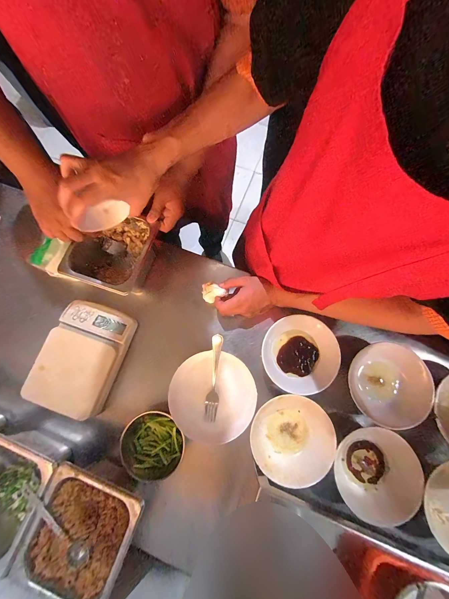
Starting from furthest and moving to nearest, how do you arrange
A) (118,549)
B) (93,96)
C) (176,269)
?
(176,269) > (93,96) > (118,549)

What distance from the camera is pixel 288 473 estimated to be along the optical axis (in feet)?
1.37

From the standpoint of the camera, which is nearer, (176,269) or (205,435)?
(205,435)

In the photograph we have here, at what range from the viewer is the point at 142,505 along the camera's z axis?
37.1 centimetres

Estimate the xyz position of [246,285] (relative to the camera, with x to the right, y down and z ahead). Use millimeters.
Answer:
(48, -29, 490)

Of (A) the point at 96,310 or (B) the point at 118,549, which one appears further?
(A) the point at 96,310

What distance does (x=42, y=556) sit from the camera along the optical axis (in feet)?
1.20

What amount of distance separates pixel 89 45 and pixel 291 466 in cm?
76.9

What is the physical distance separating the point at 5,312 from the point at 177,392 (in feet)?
1.79

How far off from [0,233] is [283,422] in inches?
36.00

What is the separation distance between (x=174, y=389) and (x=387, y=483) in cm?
44.5

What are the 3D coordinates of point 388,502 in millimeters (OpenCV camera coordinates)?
(297, 368, 409)

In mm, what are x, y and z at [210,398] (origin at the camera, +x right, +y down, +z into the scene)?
(-28, 205, 470)

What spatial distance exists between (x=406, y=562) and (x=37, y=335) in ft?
2.95

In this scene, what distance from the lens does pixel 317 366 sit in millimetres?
480

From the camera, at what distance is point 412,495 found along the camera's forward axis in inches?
15.95

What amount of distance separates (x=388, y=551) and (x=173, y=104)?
32.91 inches

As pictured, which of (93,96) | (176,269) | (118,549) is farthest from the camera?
(176,269)

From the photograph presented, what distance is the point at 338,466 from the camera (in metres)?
0.46

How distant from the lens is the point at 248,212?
1564 millimetres

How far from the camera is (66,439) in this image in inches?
19.23

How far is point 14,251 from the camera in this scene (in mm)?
684

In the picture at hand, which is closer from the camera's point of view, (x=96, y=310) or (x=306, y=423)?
(x=306, y=423)
